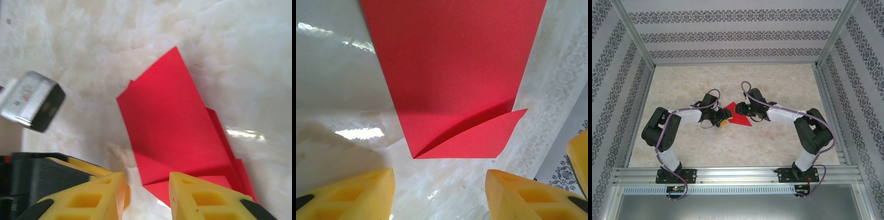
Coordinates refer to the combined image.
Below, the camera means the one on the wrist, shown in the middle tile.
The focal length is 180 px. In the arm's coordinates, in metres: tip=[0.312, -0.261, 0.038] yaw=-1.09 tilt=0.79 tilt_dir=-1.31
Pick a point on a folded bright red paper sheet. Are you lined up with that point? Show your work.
Folded bright red paper sheet: at (451, 68)
Spot straight below the gripper: (413, 153)
Gap right in the image ≈ 0.026 m
Gap up in the image ≈ 0.046 m
Image right, in the arm's axes = (cos(yaw), sin(yaw)) = (cos(-1.09), sin(-1.09)) = (0.462, -0.887)
Image up, in the arm's axes = (-sin(yaw), cos(yaw)) = (0.887, 0.462)
Move = gap right · image right + gap up · image up = 0.026 · (0.462, -0.887) + 0.046 · (0.887, 0.462) = (0.053, -0.002) m
Goal = tip + move = (0.312, -0.261) + (0.053, -0.002) = (0.365, -0.263) m
Distance to move = √(0.053² + (-0.002)²) = 0.053 m
Lined up (within 0.02 m)? 0.053 ≥ 0.02, so no
